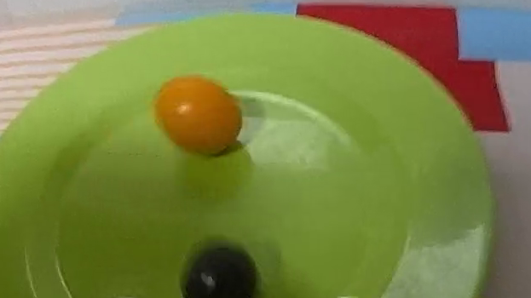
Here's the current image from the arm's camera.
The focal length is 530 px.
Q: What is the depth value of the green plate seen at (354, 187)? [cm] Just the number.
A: 20.6
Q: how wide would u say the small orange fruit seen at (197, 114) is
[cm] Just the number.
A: 3.8
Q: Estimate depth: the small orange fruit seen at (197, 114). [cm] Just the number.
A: 21.4
